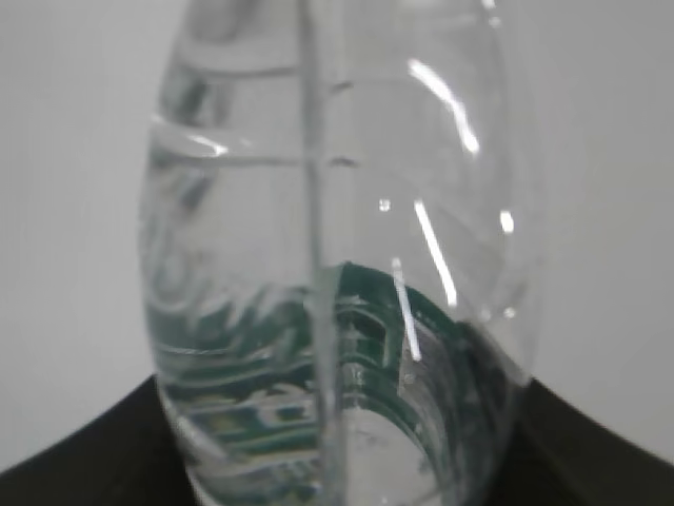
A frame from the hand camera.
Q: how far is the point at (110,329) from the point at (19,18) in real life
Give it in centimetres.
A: 20.1cm or so.
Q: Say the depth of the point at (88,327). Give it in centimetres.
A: Its depth is about 35.3cm.
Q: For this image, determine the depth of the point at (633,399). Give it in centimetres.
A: It's about 29.0cm away.
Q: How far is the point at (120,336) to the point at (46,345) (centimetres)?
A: It's about 5.1cm.
